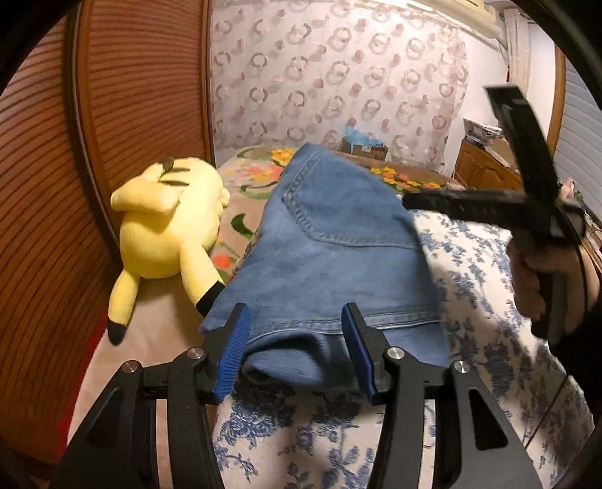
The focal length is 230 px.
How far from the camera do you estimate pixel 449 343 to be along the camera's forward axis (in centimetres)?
17.0

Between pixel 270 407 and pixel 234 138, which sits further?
pixel 234 138

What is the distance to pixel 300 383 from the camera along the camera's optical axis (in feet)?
0.355

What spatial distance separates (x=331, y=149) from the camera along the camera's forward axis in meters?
1.872

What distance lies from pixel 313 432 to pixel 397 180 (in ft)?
4.041

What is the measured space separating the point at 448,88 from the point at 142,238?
2.326 metres

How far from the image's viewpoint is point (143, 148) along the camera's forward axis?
555 mm

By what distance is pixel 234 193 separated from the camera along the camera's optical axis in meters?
0.761

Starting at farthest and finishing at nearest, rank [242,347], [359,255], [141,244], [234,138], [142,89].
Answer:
[234,138], [142,89], [141,244], [359,255], [242,347]

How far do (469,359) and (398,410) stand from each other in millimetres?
179

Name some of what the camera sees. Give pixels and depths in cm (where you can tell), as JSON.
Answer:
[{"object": "brown slatted wooden doors", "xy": [49, 188]}, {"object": "folded blue denim pants", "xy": [331, 256], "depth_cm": 17.5}, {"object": "wooden cabinet", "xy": [485, 169], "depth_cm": 136.3}, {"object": "yellow plush toy", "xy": [169, 226], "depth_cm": 38.9}]

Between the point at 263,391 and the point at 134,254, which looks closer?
the point at 263,391

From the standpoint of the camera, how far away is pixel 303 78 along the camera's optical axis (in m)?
1.475

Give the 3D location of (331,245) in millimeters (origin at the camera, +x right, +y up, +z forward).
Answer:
(29, 6, 183)

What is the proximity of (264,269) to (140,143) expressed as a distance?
0.675 m

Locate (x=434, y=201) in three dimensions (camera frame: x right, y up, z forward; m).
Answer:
(0.093, 0.035, 0.134)

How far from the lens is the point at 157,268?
399 mm

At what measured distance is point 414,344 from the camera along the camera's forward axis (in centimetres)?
12.0
